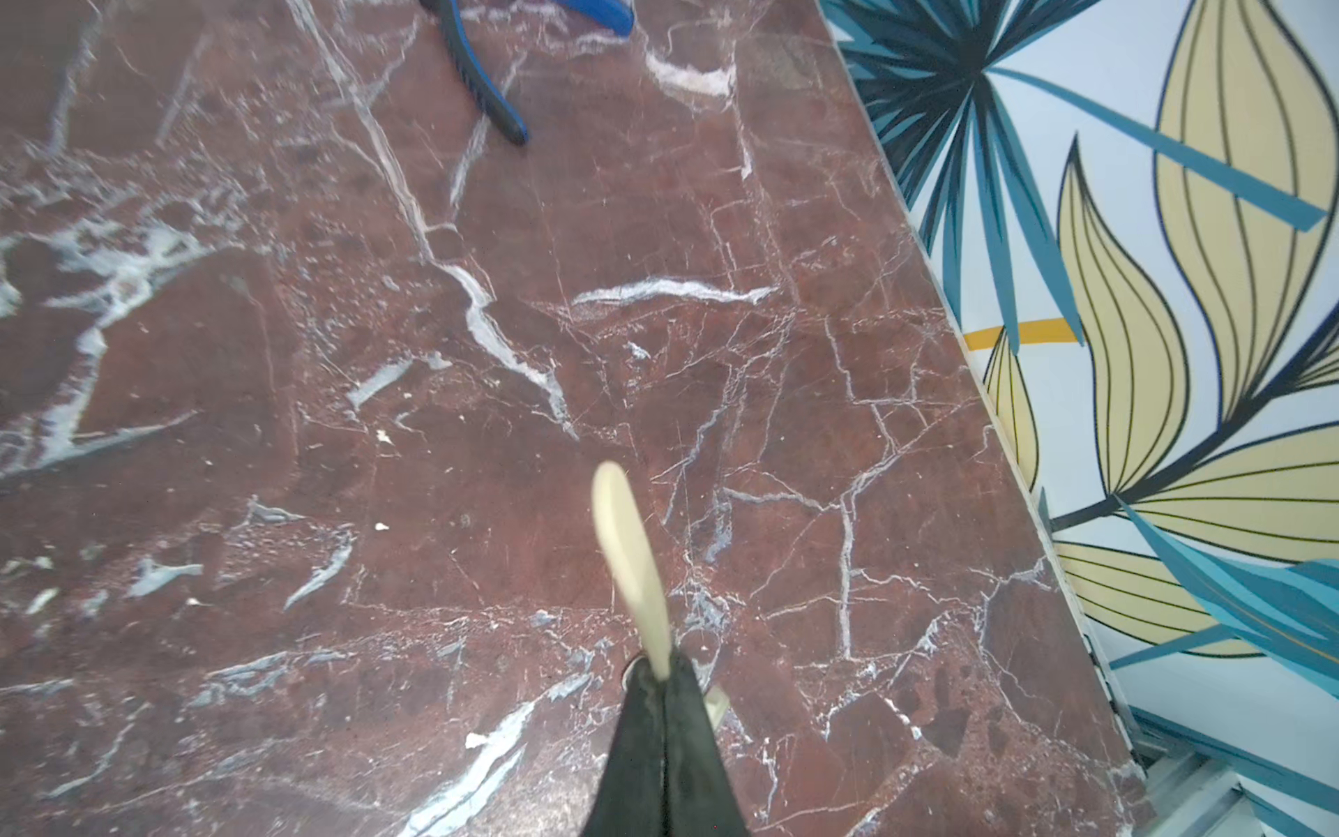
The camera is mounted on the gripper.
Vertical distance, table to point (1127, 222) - 7.9 centimetres.
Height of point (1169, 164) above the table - 10.5 centimetres.
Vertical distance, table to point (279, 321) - 0.0 centimetres.
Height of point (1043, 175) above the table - 5.1 centimetres.
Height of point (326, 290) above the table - 0.0 centimetres.
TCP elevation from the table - 15.2 centimetres.
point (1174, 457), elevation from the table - 4.9 centimetres.
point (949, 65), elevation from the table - 2.8 centimetres.
